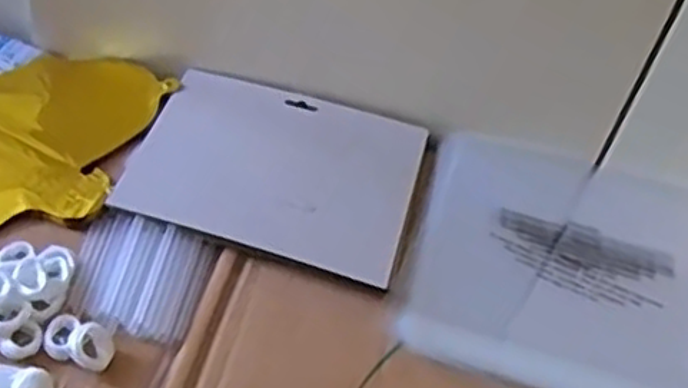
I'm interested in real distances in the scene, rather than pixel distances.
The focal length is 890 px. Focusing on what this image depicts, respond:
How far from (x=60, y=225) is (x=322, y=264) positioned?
0.577ft

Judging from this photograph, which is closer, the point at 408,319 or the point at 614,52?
the point at 408,319

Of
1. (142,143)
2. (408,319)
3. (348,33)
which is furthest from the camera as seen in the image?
(348,33)

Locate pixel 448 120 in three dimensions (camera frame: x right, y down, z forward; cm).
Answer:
(8.2, -5.9, 72.9)

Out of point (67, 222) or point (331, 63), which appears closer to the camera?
point (67, 222)

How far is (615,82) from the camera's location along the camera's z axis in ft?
2.350

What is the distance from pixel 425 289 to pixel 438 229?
5.5cm

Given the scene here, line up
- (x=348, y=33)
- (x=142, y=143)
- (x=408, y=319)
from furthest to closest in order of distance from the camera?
(x=348, y=33) → (x=142, y=143) → (x=408, y=319)

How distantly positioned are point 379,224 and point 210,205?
115mm

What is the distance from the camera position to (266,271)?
1.907ft

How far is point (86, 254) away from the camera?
1.828ft

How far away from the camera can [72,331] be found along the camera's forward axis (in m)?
0.508

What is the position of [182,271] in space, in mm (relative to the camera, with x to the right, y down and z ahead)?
(-104, 50, 566)

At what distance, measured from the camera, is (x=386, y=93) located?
71.9 centimetres

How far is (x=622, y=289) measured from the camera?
0.621 meters

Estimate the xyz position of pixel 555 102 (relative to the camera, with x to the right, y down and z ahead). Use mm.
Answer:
(163, -72, 727)

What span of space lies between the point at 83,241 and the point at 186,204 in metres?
0.074

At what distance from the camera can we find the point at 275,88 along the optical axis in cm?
70.2

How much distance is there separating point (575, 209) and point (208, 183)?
0.269m

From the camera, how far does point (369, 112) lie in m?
0.712

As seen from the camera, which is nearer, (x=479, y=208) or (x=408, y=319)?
(x=408, y=319)

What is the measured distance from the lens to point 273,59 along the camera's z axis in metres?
0.703
